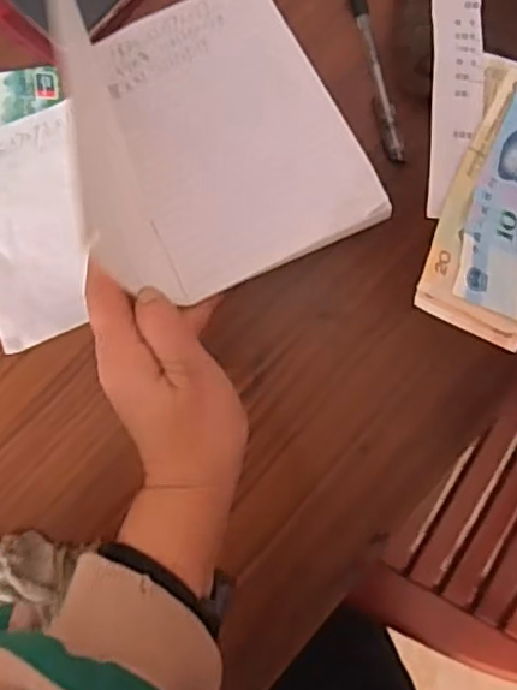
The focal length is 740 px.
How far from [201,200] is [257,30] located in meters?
0.12

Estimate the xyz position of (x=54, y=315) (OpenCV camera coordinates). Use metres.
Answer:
(-0.134, -0.022, 0.499)

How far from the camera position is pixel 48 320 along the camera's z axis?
49.9 centimetres

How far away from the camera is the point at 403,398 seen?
1.654 feet

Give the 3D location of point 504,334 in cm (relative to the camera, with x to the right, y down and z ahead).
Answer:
(13.7, -0.7, 41.2)

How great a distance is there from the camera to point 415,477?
51.0 cm

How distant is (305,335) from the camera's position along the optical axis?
0.51 meters

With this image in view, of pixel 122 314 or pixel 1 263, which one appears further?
pixel 1 263

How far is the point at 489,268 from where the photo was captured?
41.0cm

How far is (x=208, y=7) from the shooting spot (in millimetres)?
476

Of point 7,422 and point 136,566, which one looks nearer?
point 136,566

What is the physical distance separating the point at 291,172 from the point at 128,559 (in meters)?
0.24

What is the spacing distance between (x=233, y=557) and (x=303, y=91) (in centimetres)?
30.3

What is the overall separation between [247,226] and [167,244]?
50 mm

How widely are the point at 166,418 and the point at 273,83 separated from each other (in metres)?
0.23

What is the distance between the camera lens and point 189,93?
469 millimetres

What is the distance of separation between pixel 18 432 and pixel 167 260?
0.15 metres

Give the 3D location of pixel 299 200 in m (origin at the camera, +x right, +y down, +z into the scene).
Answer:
(0.026, -0.091, 0.454)

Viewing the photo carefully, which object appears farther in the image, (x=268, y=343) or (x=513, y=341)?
(x=268, y=343)

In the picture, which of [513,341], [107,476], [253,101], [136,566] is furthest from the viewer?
[107,476]

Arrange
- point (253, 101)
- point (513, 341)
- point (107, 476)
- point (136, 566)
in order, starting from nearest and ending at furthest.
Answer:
point (136, 566)
point (513, 341)
point (253, 101)
point (107, 476)

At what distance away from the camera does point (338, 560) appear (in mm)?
510

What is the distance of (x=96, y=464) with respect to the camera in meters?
0.51
